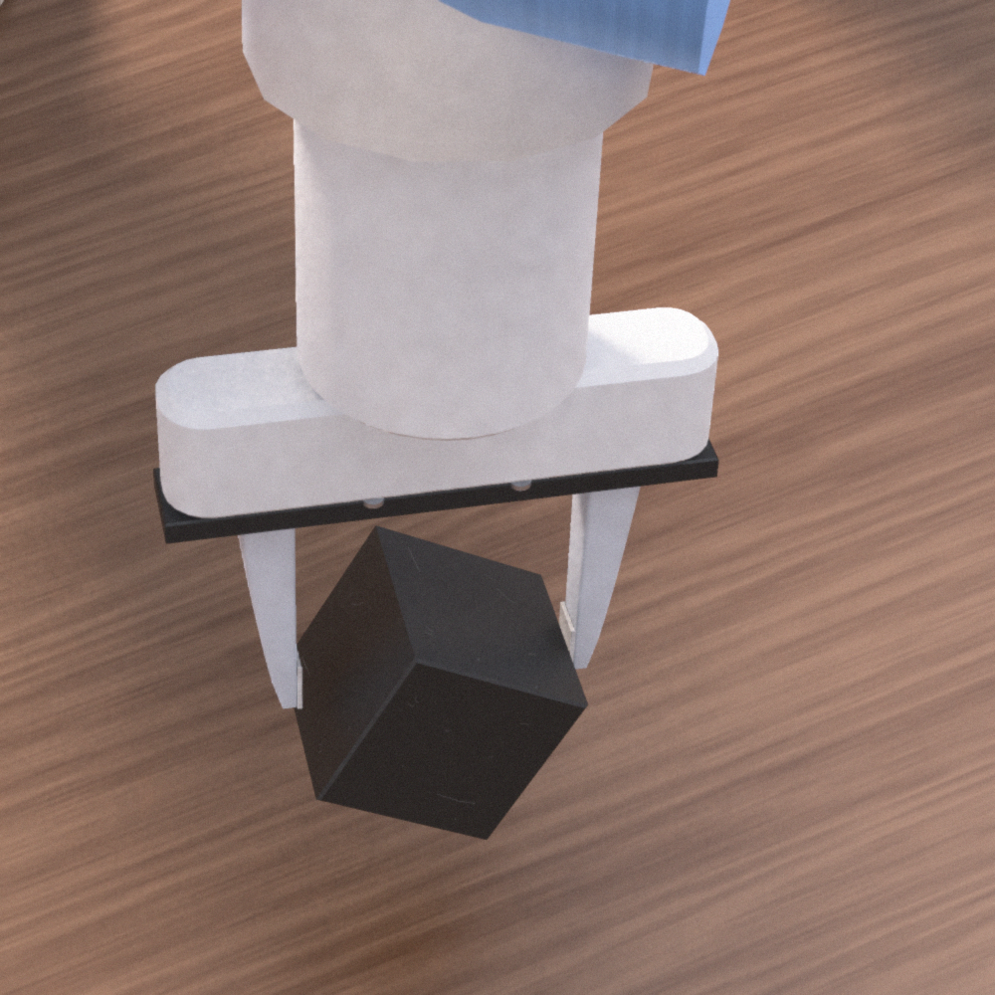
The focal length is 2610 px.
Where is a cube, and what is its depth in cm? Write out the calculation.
Position in the image: (433, 686)
Edge pixels: (399, 819), (477, 556)
Size in the image = sqrt((477 - 399)^2 + (819 - 556)^2) = 274 px
Actual size ≈ 6.7 cm
Depth = focal length * actual size / size in the image = 2610 * 6.7 / 274 = 63.8 cm
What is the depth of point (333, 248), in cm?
52.9
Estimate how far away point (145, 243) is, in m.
0.823
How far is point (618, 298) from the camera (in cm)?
82.0
